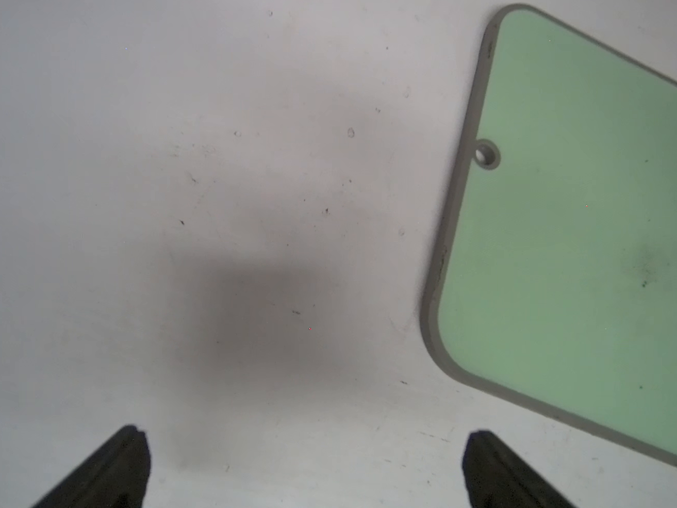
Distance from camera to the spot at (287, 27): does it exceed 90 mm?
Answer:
Yes.
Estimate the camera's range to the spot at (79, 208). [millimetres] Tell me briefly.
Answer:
About 154 mm from the camera.
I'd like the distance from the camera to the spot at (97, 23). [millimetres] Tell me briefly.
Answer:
About 174 mm from the camera.
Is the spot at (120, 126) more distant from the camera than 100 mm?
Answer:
Yes.
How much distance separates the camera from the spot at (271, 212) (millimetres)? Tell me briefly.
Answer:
Maybe 176 mm.
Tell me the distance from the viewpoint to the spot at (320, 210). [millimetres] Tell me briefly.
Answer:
It's 183 mm away.
